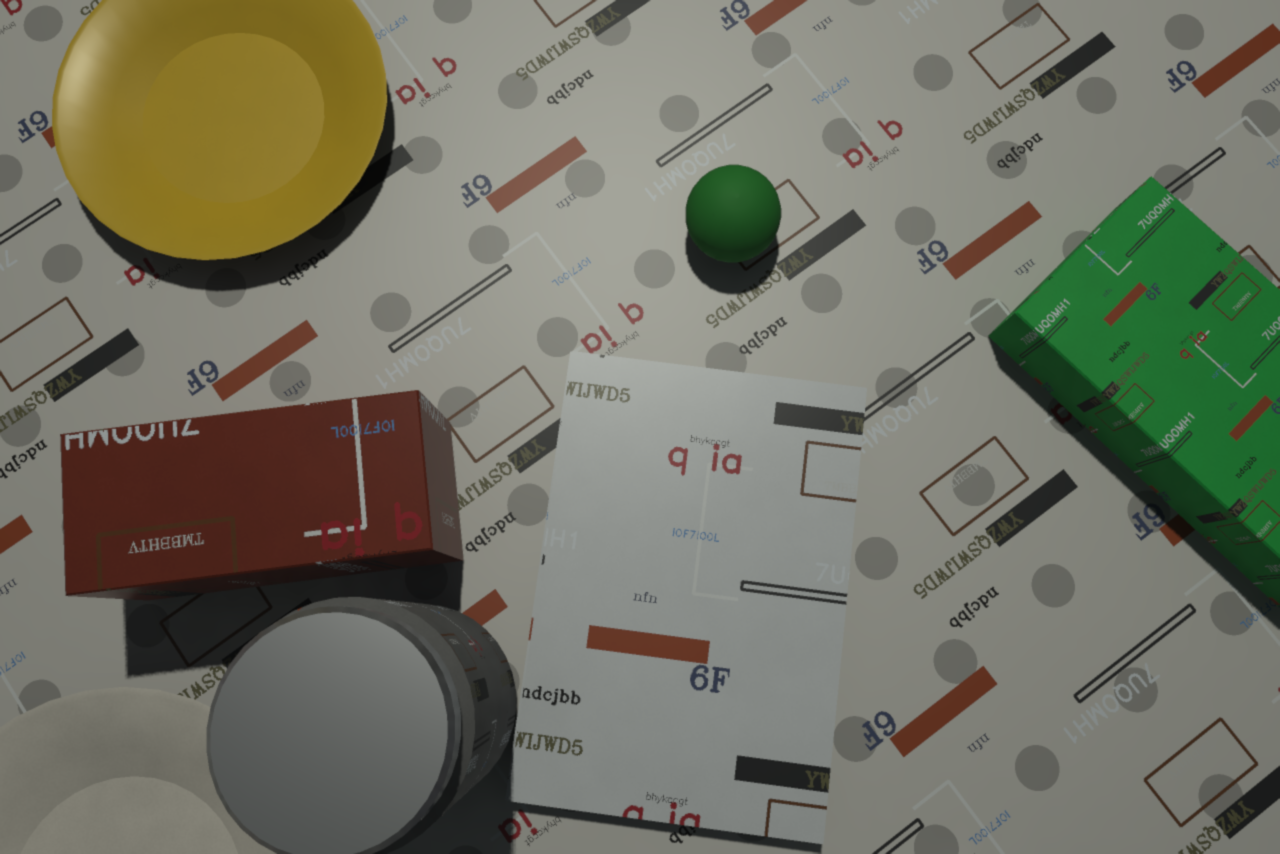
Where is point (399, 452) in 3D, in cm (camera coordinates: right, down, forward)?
(-9.2, 1.0, 42.4)

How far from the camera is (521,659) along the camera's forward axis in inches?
18.92

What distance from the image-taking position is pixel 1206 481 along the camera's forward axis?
45.3cm

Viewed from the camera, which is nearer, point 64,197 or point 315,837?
point 315,837

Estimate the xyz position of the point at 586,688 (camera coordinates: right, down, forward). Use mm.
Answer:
(-23, 110, 467)

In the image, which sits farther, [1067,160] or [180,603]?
[1067,160]

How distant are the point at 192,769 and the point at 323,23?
1.117 feet

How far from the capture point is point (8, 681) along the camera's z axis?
0.480m

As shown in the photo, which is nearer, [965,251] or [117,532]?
[117,532]

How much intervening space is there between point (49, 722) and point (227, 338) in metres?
0.179

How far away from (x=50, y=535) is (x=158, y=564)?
10.9 centimetres

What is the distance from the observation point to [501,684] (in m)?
0.433

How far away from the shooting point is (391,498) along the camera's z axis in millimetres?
421

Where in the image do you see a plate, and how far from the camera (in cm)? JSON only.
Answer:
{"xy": [218, 119], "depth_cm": 52.2}

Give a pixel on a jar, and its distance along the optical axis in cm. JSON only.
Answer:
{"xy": [357, 724], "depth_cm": 34.0}

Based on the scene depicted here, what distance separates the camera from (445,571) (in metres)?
0.488

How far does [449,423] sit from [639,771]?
172 millimetres

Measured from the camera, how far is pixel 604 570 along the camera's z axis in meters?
0.476

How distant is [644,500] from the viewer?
1.578 ft
